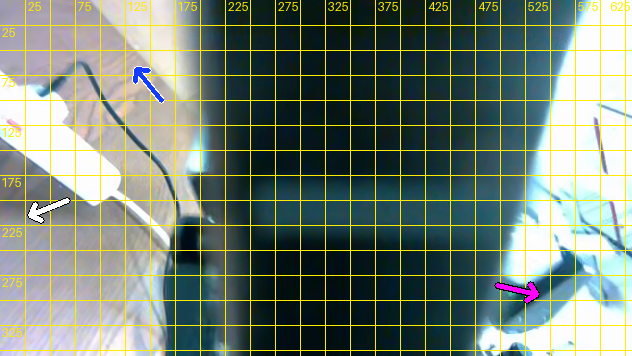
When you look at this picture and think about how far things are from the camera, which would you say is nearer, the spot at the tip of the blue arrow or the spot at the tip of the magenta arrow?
The spot at the tip of the magenta arrow is nearer the lens.

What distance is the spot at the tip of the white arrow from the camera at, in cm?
About 35.0 centimetres.

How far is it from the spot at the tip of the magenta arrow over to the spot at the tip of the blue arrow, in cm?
That's roughly 79.8 centimetres.

